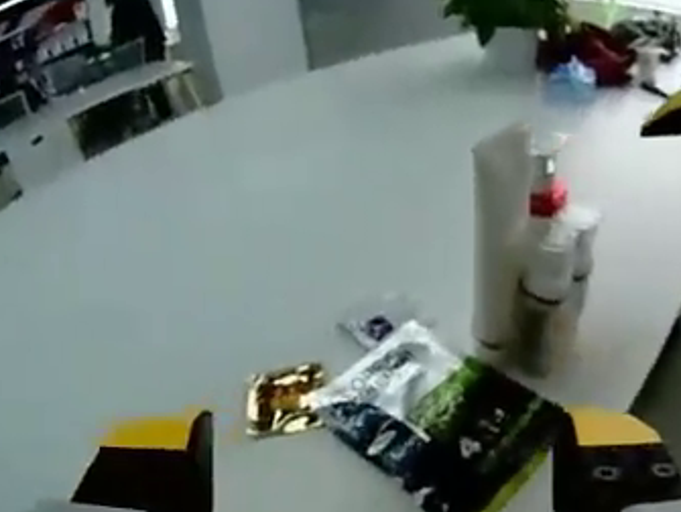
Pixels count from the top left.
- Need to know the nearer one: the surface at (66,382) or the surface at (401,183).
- The surface at (66,382)
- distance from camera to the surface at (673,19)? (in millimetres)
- 1056 mm
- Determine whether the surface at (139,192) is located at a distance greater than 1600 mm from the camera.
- No
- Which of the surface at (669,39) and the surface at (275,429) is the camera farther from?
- The surface at (669,39)
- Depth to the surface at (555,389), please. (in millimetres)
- 281 mm
